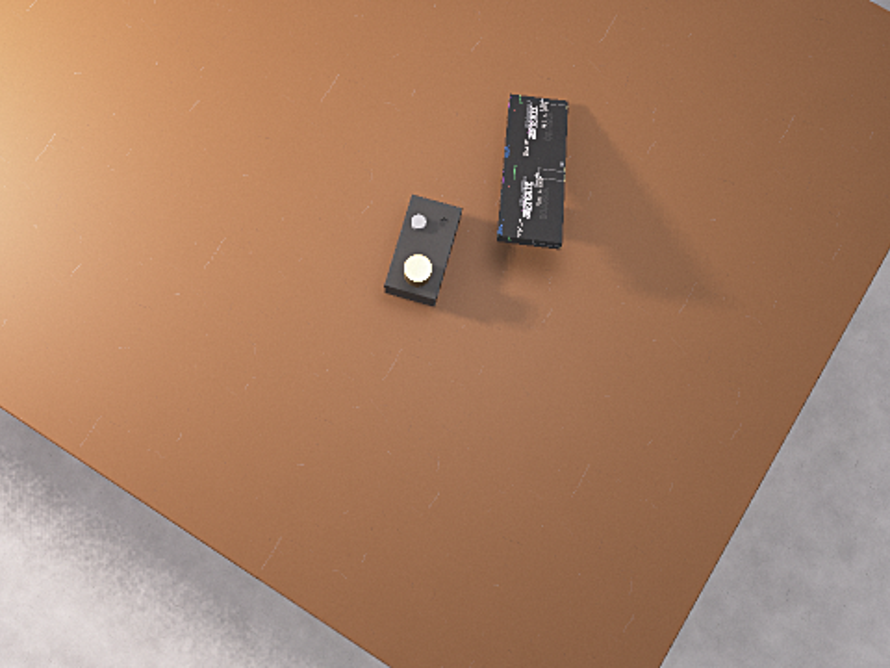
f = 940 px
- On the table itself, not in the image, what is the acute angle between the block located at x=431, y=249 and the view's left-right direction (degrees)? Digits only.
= 74
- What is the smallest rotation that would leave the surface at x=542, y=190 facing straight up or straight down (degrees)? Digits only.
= 20
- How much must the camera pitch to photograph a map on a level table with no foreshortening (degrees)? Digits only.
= 12
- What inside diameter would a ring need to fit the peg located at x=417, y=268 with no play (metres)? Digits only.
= 0.03
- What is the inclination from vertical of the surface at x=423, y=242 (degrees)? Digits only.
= 90
